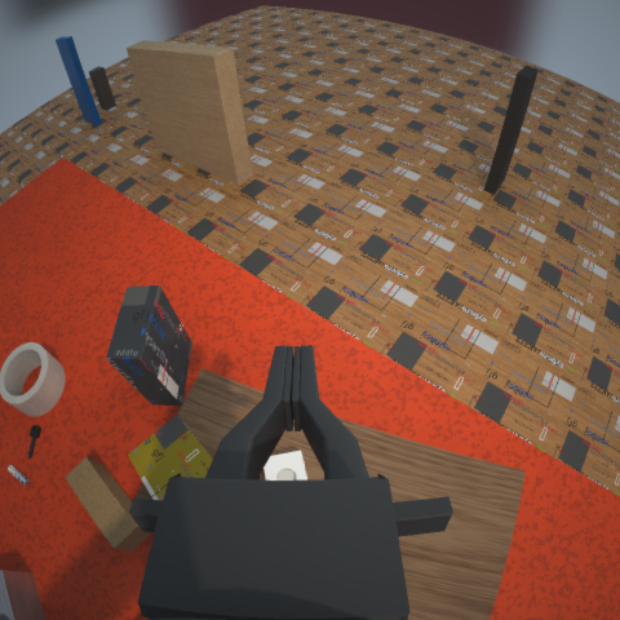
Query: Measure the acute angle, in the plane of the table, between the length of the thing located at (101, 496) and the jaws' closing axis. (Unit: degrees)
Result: About 43 deg.
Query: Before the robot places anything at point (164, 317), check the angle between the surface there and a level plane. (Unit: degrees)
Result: About 90 deg.
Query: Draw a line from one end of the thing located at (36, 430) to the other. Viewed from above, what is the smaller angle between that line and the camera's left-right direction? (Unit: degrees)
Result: About 89 deg.
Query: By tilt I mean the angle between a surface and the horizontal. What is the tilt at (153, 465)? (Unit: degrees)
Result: About 13 deg.
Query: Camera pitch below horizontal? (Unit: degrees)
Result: About 55 deg.
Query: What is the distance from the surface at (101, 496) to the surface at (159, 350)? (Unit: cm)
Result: About 18 cm.
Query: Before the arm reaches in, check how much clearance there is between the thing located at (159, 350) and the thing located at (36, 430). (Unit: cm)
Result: About 19 cm.
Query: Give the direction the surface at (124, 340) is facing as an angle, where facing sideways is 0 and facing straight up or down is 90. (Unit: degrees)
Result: About 90 deg.
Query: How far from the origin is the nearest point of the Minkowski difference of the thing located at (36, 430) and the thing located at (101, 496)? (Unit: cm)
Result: About 11 cm.
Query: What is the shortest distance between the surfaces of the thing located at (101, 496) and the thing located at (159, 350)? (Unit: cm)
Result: About 11 cm.
